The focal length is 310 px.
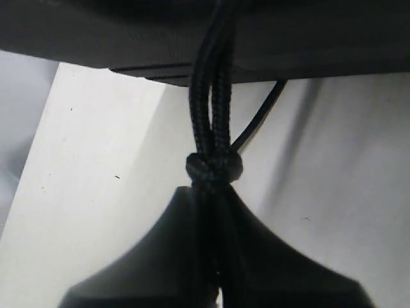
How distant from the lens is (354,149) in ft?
0.74

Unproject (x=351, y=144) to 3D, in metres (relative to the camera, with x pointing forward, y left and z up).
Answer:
(0.226, -0.105, -0.003)

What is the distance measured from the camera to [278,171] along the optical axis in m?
0.24

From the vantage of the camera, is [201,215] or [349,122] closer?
[201,215]

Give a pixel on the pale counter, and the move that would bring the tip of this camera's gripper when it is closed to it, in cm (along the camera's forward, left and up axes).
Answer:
(97, 180), offset (19.7, 10.9, -0.9)

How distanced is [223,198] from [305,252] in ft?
0.52

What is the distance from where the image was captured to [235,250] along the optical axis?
0.07 m

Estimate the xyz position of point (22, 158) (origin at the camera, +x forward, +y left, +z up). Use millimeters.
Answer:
(366, 208, -21)

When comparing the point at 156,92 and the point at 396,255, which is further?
the point at 156,92

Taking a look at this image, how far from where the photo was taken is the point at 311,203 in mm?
231

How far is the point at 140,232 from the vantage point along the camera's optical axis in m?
0.29

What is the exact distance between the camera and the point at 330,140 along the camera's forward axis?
232 millimetres

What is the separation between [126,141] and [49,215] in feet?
0.40

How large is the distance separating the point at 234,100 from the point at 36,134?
0.24 metres

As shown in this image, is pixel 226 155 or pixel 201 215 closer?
pixel 201 215

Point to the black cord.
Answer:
(211, 109)

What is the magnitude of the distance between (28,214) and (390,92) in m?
0.36

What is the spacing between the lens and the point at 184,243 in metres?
0.08

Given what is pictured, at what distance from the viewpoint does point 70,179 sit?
33.1 cm

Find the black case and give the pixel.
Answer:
[129,38]
